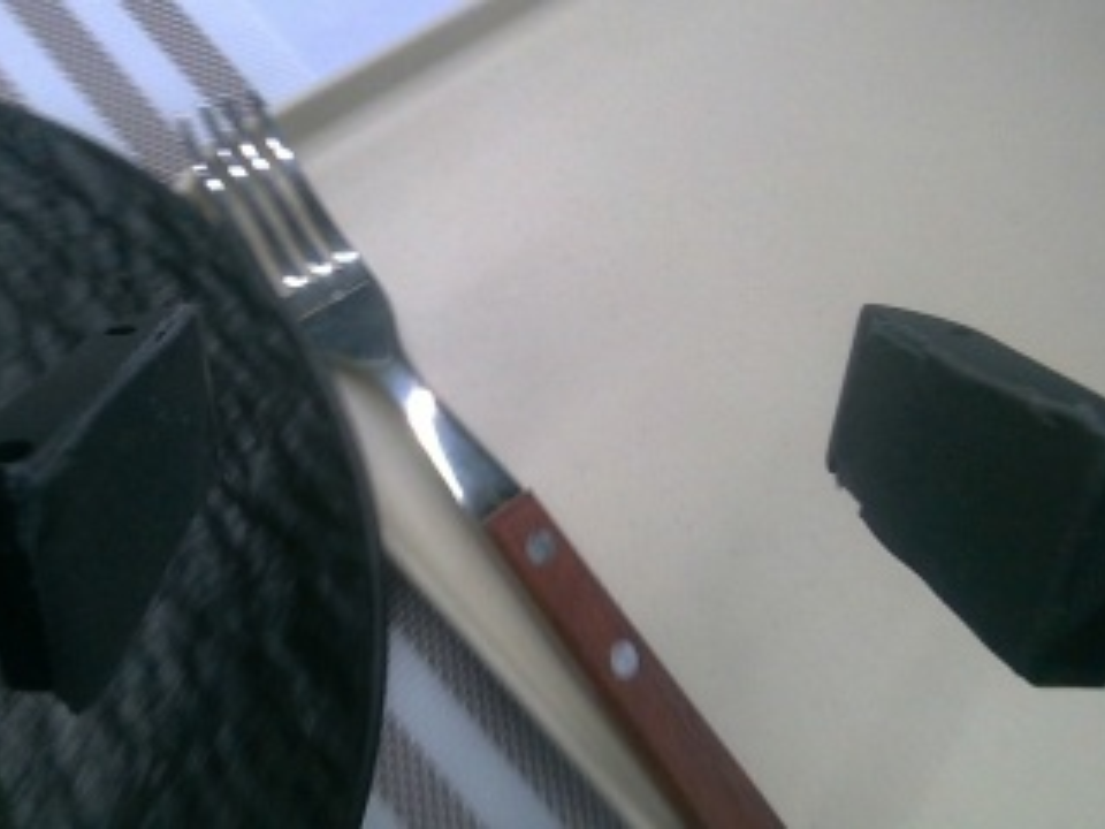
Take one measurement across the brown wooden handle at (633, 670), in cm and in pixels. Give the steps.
Real size ≈ 1.4 cm
Edge pixels: (601, 696), (653, 656)
Apparent size = √((653 − 601)² + (696 − 656)²) = 66 px
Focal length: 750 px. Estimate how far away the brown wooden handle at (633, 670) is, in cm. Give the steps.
Depth = focal length × real size ÷ apparent size = 750 × 1.4 ÷ 66 = 15.9 cm
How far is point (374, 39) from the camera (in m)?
0.200
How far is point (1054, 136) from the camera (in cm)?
24.7
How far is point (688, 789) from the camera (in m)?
0.146
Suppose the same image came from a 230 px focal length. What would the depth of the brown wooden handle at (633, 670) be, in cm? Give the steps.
Depth = focal length × real size ÷ apparent size = 230 × 1.4 ÷ 66 = 4.9 cm
